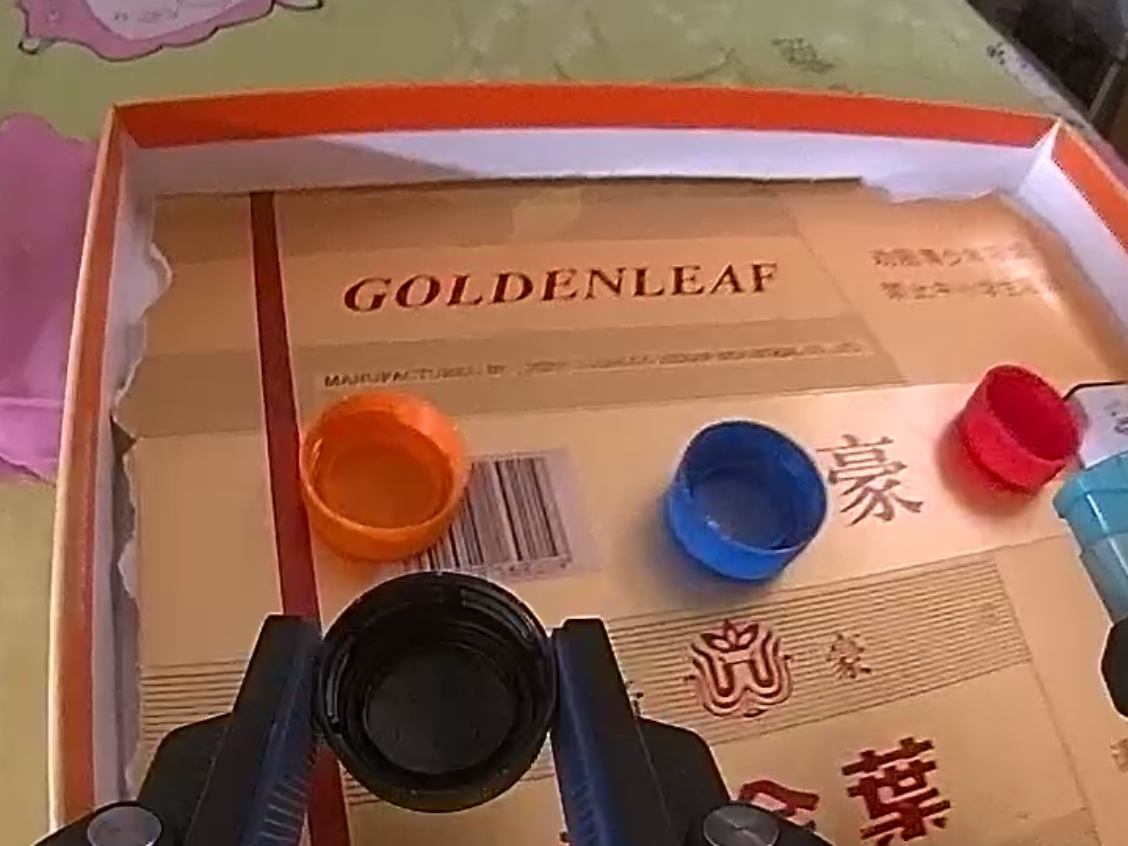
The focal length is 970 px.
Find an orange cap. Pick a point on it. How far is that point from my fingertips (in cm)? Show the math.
Where the fingertips would meet: at (439, 648), depth: about 13.1 cm
Orange cap: at (384, 473), depth: about 18.3 cm
Forward = object depth - fingertip depth = 18.3 - 13.1 = 5.2 cm
Right of the fingertips: about -1.0 cm
Down from the fingertips: about -2.0 cm
Distance = sqrt(forward^2 + right^2 + down^2) = sqrt(5.2^2 + (-1.0)^2 + (-2.0)^2) = 5.7 cm
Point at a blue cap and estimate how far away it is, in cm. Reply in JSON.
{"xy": [744, 497], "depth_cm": 18.9}
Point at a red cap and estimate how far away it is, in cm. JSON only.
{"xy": [1015, 426], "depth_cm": 20.8}
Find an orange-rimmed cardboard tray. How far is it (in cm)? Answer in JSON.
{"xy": [569, 105], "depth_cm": 24.6}
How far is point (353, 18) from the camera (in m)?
0.326
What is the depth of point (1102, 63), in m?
1.221
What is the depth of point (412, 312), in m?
0.224
